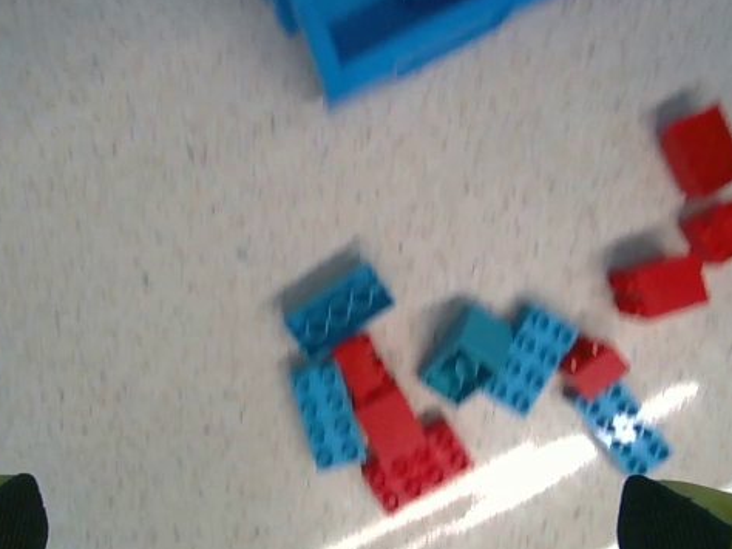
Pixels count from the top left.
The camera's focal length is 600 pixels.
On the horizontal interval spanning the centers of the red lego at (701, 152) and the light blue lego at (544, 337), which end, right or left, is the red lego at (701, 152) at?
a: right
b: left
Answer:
a
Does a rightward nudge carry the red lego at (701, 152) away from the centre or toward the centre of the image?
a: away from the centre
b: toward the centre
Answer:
a
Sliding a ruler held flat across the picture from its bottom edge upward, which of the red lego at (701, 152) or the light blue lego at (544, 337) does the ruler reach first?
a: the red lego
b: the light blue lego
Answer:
b
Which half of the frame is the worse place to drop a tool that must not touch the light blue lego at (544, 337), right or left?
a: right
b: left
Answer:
a
